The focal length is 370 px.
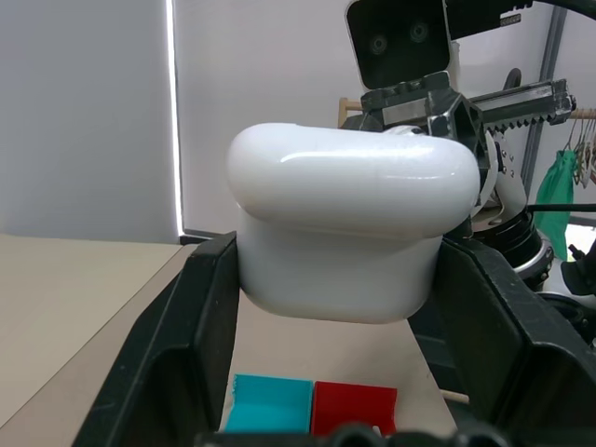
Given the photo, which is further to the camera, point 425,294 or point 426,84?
point 426,84

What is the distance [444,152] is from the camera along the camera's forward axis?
2.89 inches

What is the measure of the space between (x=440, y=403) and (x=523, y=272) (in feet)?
0.49

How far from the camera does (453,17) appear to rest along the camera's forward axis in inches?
6.12

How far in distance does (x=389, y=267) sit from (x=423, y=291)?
0.041ft

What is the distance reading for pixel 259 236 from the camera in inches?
3.44

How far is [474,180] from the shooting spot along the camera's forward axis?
7.5 centimetres

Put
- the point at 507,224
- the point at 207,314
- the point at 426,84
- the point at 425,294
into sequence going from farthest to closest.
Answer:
the point at 507,224 → the point at 426,84 → the point at 425,294 → the point at 207,314

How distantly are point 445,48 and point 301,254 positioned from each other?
122 mm

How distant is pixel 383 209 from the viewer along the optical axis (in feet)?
0.24

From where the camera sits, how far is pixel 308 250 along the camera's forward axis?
0.09 m

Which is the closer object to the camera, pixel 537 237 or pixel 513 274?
pixel 513 274

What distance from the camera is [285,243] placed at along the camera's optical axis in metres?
0.09

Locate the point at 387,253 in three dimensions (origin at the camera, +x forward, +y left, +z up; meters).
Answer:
(0.085, -0.020, -0.007)

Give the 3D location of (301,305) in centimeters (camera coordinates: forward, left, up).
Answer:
(9.2, 0.0, -2.0)

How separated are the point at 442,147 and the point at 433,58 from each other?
103mm

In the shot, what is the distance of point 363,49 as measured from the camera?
6.47 inches

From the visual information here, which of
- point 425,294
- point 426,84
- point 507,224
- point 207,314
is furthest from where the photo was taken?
point 507,224

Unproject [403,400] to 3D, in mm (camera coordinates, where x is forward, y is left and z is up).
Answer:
(348, -99, -167)

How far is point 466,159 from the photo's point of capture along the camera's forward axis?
2.93 inches

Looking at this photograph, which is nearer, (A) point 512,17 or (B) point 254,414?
(A) point 512,17

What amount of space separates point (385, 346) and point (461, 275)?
387 millimetres

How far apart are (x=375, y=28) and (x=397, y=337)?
0.39 m
